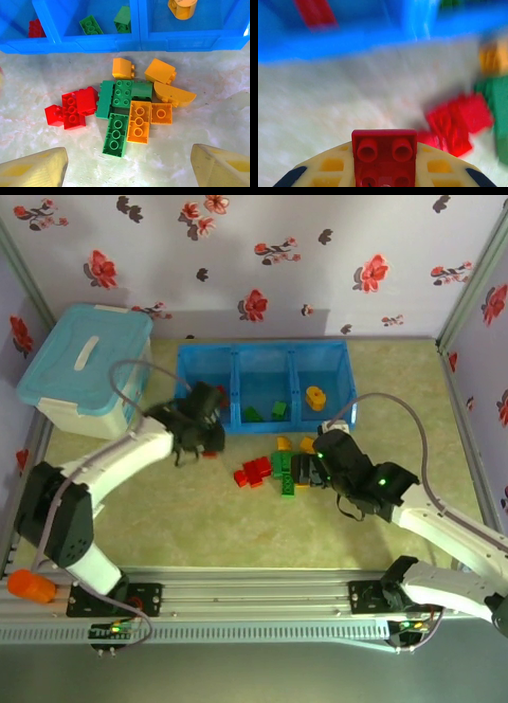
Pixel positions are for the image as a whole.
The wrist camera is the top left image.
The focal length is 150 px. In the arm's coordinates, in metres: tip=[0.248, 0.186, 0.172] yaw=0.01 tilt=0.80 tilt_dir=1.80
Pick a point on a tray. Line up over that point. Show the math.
Tray: at (97, 43)
Where the gripper would land: (151, 149)
Gap right in the image ≈ -0.075 m
Gap up in the image ≈ 0.174 m
Image right, in the arm's axes = (cos(yaw), sin(yaw)) = (cos(0.01), sin(0.01)) = (1.000, 0.010)
Image up, in the arm's axes = (-sin(yaw), cos(yaw)) = (-0.010, 1.000)
Move = gap right × image right + gap up × image up = -0.075 × (1.000, 0.010) + 0.174 × (-0.010, 1.000) = (-0.077, 0.173) m
New position = tip + move = (0.248, 0.186) + (-0.077, 0.173) = (0.171, 0.359) m
Length of the move = √((-0.077)² + 0.173²) = 0.189 m
Already lined up (within 0.02 m)? 0.189 ≥ 0.02, so no
